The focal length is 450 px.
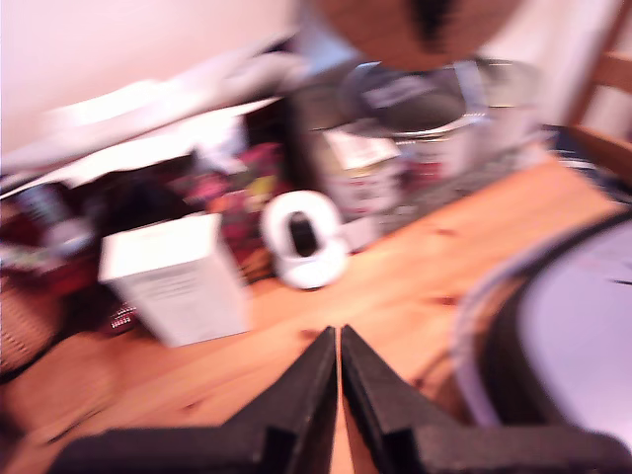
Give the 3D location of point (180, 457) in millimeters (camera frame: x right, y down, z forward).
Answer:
(-17, 27, 54)

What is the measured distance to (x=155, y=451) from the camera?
5.5cm

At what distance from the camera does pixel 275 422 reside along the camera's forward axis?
81 mm

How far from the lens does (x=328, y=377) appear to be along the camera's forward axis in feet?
0.34

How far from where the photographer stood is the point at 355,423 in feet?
0.33

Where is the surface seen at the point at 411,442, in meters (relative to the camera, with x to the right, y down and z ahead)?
(0.011, 0.026, 0.056)

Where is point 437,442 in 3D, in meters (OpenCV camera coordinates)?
(0.014, 0.025, 0.055)

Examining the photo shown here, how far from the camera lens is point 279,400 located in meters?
0.09

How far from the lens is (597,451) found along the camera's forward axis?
52mm

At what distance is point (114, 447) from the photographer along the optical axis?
2.21 inches

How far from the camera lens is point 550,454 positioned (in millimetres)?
52

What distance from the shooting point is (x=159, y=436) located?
5.8 centimetres
